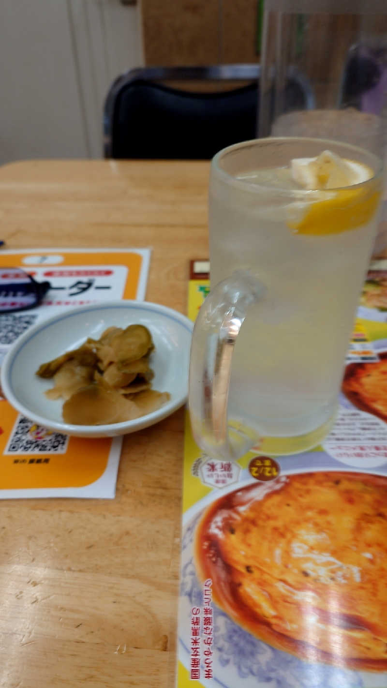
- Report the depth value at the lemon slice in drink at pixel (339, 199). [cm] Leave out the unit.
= 25
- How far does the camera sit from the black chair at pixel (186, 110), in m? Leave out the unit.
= 0.93
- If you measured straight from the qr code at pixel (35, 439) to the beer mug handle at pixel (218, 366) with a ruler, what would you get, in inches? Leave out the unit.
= 6
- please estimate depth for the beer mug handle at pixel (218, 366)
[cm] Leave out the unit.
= 25
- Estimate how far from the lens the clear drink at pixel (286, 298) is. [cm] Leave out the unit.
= 27
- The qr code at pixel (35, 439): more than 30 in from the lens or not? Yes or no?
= No
